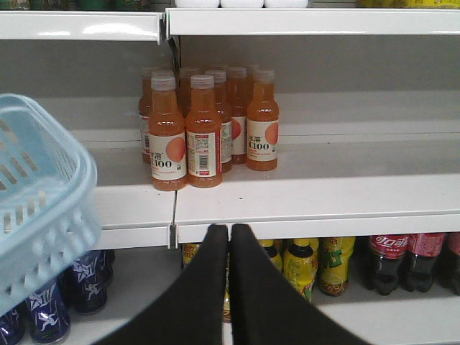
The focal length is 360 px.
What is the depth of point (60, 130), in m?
0.389
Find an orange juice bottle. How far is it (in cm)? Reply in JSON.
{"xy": [262, 109], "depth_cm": 68.7}
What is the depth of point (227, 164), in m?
0.710
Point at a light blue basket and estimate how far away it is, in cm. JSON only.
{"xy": [50, 226], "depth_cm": 28.5}
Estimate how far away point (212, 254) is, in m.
0.094
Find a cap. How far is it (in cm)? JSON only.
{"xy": [202, 82], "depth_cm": 59.6}
